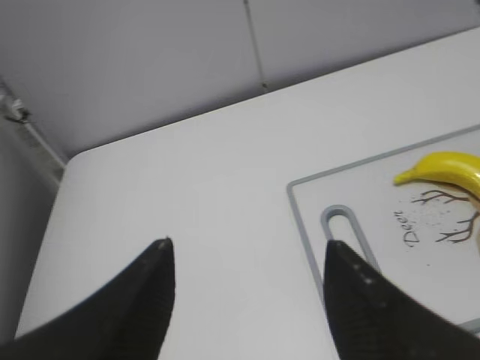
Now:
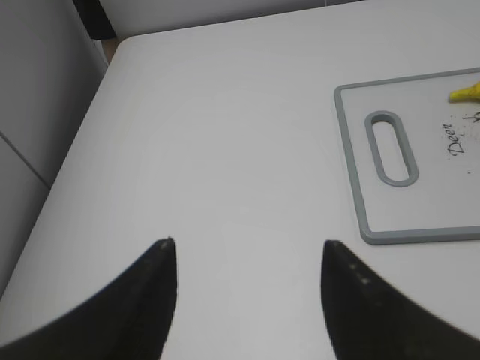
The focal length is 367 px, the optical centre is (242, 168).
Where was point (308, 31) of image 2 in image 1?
[252, 123]
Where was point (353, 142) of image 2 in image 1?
[314, 244]
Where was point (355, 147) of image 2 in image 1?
[316, 249]
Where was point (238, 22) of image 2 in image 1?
[184, 122]
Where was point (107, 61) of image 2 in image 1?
[58, 181]
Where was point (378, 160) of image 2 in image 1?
hidden
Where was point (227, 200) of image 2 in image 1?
[199, 334]
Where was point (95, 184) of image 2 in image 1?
hidden
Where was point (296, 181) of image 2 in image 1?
[266, 299]
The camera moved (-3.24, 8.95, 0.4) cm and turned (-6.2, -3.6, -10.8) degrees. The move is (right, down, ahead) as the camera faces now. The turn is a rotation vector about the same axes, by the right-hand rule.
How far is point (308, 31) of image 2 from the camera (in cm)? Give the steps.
Same point in image 1: (252, 123)
Lens distortion: small
Without the rotation = (252, 123) rotated by (6.2, 3.6, 10.8) degrees = (288, 87)
Shift in y = 87 − 31 = 56 px
Pixels from centre = 87 − 168 = -81 px
Depth = (focal length × move down − pixels from centre × move ahead) ÷ shift = (367 × 8.95 − (-81) × 0.4) ÷ 56 = (3284.65 − (-32.4)) ÷ 56 = 3317.05 ÷ 56 = 59.2 cm
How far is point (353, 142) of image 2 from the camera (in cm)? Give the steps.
Same point in image 1: (314, 244)
Lens distortion: small
Without the rotation = (314, 244) rotated by (6.2, 3.6, 10.8) degrees = (325, 218)
Shift in y = 218 − 142 = 76 px
Pixels from centre = 218 − 168 = 50 px
Depth = (focal length × move down − pixels from centre × move ahead) ÷ shift = (367 × 8.95 − 50 × 0.4) ÷ 76 = (3284.65 − 20) ÷ 76 = 3264.65 ÷ 76 = 43.0 cm
